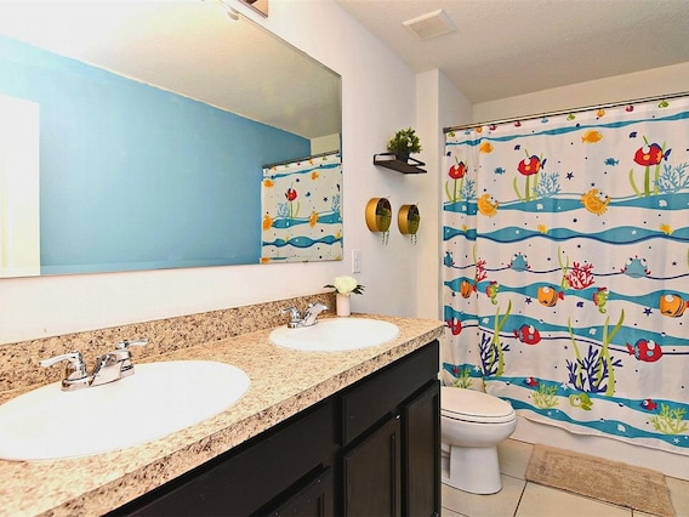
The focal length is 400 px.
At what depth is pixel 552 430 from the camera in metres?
2.44

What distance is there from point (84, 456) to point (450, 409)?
5.69ft

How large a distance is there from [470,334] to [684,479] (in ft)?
4.10

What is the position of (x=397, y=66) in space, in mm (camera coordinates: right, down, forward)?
(311, -1144, 2383)

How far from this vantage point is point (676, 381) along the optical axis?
6.91 feet

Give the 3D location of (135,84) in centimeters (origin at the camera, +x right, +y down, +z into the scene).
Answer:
(-59, -49, 111)

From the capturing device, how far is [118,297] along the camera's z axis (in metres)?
1.03

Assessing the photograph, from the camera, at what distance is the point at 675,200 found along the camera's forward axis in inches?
81.8

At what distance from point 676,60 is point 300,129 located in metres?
2.48

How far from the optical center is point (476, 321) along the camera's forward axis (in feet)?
8.42

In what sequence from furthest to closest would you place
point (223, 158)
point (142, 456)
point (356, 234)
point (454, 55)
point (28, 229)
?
point (454, 55) → point (356, 234) → point (223, 158) → point (28, 229) → point (142, 456)

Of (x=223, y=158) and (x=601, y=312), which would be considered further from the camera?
(x=601, y=312)

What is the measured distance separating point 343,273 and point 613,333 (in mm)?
1542

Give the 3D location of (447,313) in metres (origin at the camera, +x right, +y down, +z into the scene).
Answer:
(0.67, 0.36, 2.64)

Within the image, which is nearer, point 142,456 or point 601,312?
point 142,456

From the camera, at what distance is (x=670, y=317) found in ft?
6.89

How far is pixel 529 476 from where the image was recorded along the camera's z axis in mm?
2127

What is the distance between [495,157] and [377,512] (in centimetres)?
208

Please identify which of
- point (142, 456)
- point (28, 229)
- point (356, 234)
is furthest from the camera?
point (356, 234)

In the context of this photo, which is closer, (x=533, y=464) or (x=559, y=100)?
(x=533, y=464)

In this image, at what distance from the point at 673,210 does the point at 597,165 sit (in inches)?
16.6

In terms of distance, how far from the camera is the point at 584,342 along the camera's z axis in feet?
7.54

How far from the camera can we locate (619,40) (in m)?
2.28
